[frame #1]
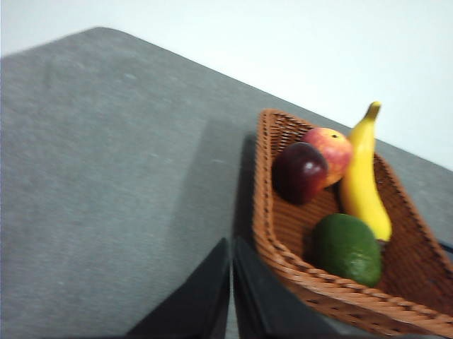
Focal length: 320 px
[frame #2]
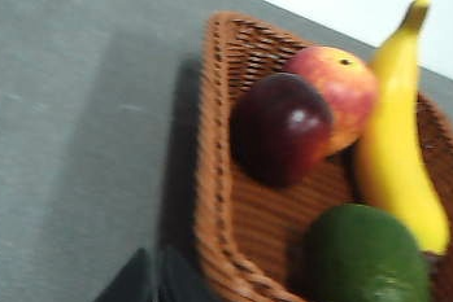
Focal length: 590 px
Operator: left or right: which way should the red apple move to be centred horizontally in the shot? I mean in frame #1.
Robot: left
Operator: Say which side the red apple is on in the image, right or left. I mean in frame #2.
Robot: right
